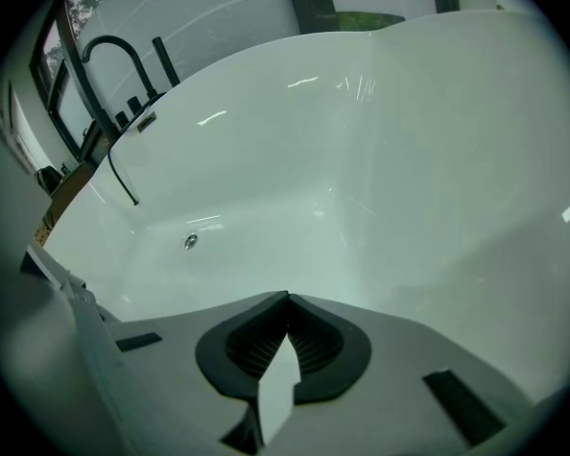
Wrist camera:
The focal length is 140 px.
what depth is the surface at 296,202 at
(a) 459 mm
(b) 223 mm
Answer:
a
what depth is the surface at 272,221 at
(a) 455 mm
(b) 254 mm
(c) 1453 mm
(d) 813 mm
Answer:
a
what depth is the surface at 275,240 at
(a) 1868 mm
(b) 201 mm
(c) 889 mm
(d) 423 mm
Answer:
d
